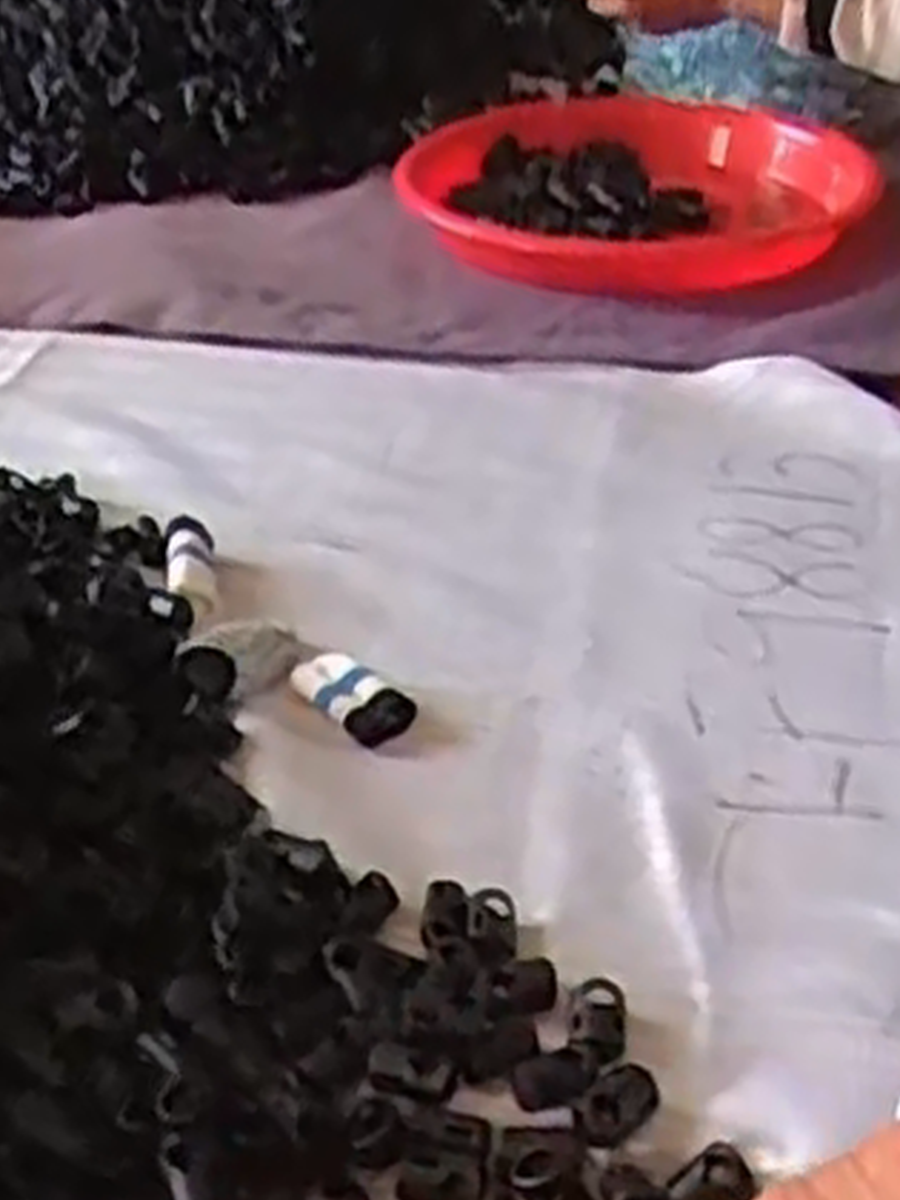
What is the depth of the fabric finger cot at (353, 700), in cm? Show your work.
Edges: (303, 661), (401, 737)
Physical span: about 3.9 cm
Span in the image = sqrt((401 - 303)^2 + (737 - 661)^2) = 124 px
Focal length: about 1630 px
Distance = focal length * physical span / span in the image = 1630 * 3.9 / 124 = 51.3 cm
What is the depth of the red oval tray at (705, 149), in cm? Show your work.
Edges: (394, 188), (882, 188)
Physical span: about 23.7 cm
Span in the image = 882 - 394 = 488 px
Distance = focal length * physical span / span in the image = 1630 * 23.7 / 488 = 79.2 cm
